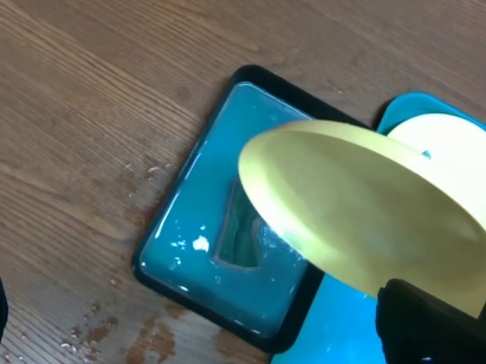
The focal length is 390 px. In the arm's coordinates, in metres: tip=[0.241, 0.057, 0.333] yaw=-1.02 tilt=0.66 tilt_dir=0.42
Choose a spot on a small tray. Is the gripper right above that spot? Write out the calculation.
Small tray: at (221, 242)
Going straight down, the gripper lands at: (158, 250)
Offset right in the image ≈ 0.070 m
Offset up in the image ≈ 0.010 m
Image right, in the arm's axes = (cos(yaw), sin(yaw)) = (cos(-1.02), sin(-1.02)) = (0.523, -0.852)
Image up, in the arm's axes = (-sin(yaw), cos(yaw)) = (0.852, 0.523)
Move = offset right × image right + offset up × image up = 0.070 × (0.523, -0.852) + 0.010 × (0.852, 0.523) = (0.045, -0.054) m
Target = tip + move = (0.241, 0.057) + (0.045, -0.054) = (0.286, 0.003) m
Distance to move = √(0.045² + (-0.054)²) = 0.070 m
Lined up (within 0.02 m)? 0.070 ≥ 0.02, so no
